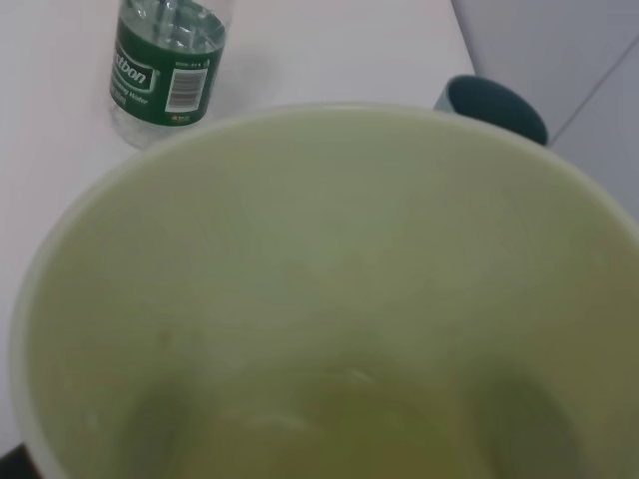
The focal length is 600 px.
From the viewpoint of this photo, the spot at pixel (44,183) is 0.343 m away.
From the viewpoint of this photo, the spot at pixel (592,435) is 0.103 m away.
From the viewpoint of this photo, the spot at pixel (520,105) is 0.383 m away.
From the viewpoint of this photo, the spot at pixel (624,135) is 0.444 m away.
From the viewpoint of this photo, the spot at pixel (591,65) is 0.489 m away.
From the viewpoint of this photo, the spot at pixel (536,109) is 0.543 m away.
